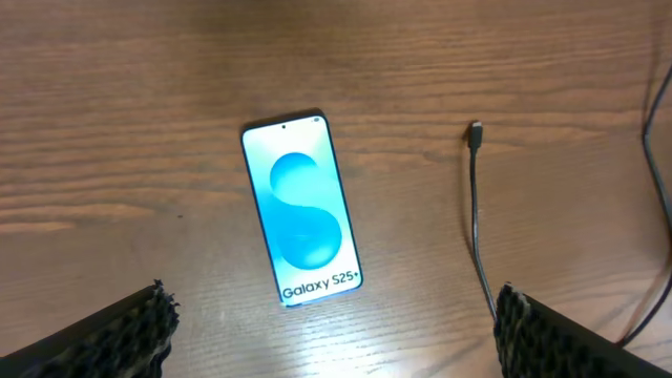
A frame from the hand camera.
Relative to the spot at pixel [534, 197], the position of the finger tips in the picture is lower.
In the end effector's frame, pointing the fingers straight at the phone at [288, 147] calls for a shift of 4.2 cm to the left and 2.3 cm down.
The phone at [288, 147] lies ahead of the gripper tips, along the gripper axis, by 20.5 cm.
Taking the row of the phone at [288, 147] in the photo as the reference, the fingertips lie below it.
